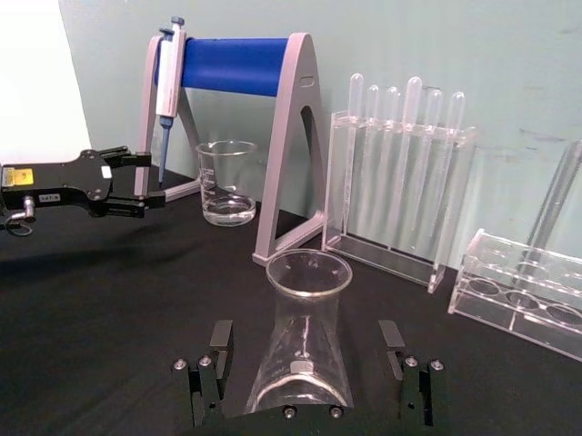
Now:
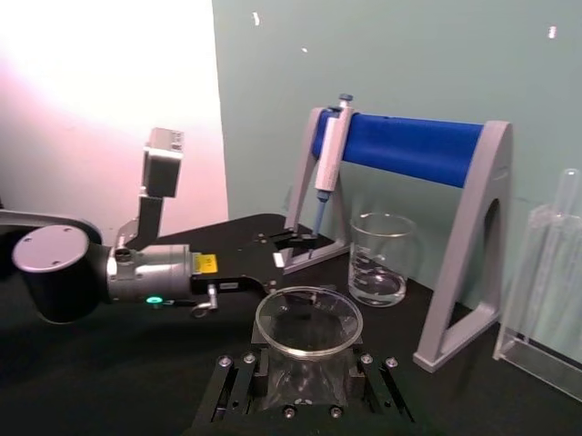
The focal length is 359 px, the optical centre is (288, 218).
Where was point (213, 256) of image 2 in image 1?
[29, 170]
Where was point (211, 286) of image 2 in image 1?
[27, 198]
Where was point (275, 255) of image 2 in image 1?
[104, 168]
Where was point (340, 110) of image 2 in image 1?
[172, 33]
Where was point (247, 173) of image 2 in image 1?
[109, 122]
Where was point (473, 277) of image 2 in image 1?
[311, 191]
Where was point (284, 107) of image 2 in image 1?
[135, 46]
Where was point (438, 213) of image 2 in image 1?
hidden
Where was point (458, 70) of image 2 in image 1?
out of view
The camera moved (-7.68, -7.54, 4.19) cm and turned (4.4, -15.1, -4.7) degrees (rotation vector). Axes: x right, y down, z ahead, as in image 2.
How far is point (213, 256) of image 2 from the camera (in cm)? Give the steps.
Match in image 1: (29, 170)
Lens distortion: small
Corrected for the turn = (29, 170) rotated by (-4.4, 15.1, 4.7) degrees = (157, 188)
Shift in y = 188 - 256 = -68 px
Pixels from centre = 188 - 218 = -30 px
Depth = (focal length * move down - pixels from centre * move ahead) / shift = (359 * (-7.54) - (-30) * 4.19) / (-68) = (-2706.86 - (-125.7)) / (-68) = -2581.16 / (-68) = 38.0 cm
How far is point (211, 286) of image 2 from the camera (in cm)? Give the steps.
Match in image 1: (27, 198)
Lens distortion: small
Corrected for the turn = (27, 198) rotated by (-4.4, 15.1, 4.7) degrees = (152, 212)
Shift in y = 212 - 286 = -74 px
Pixels from centre = 212 - 218 = -6 px
Depth = (focal length * move down - pixels from centre * move ahead) / shift = (359 * (-7.54) - (-6) * 4.19) / (-74) = (-2706.86 - (-25.14)) / (-74) = -2681.72 / (-74) = 36.2 cm
